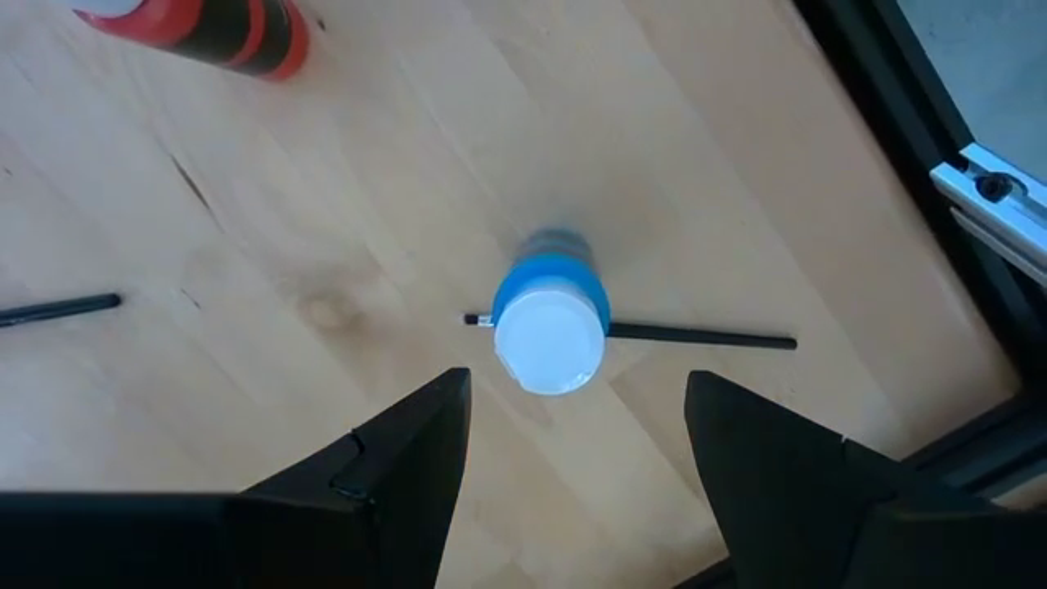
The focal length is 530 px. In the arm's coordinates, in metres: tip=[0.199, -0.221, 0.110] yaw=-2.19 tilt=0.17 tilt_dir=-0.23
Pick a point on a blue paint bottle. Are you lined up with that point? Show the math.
Blue paint bottle: at (550, 314)
Spot straight below the gripper: (575, 363)
Error right in the image ≈ -0.007 m
Error up in the image ≈ 0.012 m
Image right, in the arm's axes = (cos(yaw), sin(yaw)) = (cos(-2.19), sin(-2.19)) = (-0.580, -0.814)
Image up, in the arm's axes = (-sin(yaw), cos(yaw)) = (0.814, -0.580)
Move = error right × image right + error up × image up = -0.007 × (-0.580, -0.814) + 0.012 × (0.814, -0.580) = (0.014, -0.001) m
New position = tip + move = (0.199, -0.221) + (0.014, -0.001) = (0.213, -0.222) m
Length of the move = √(0.014² + (-0.001)²) = 0.014 m
Lined up (within 0.02 m)? 0.014 < 0.02, so yes
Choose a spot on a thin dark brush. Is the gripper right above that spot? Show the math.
Thin dark brush: at (704, 341)
Spot straight below the gripper: (575, 363)
Error right in the image ≈ 0.057 m
Error up in the image ≈ -0.021 m, after correcting for the viewing angle (in raw pixels, the point is above the landing spot)
Image right, in the arm's axes = (cos(yaw), sin(yaw)) = (cos(-2.19), sin(-2.19)) = (-0.580, -0.814)
Image up, in the arm's axes = (-sin(yaw), cos(yaw)) = (0.814, -0.580)
Move = error right × image right + error up × image up = 0.057 × (-0.580, -0.814) + (-0.021) × (0.814, -0.580) = (-0.050, -0.034) m
New position = tip + move = (0.199, -0.221) + (-0.050, -0.034) = (0.149, -0.255) m
Length of the move = √((-0.050)² + (-0.034)²) = 0.060 m
Lined up (within 0.02 m)? 0.060 ≥ 0.02, so no
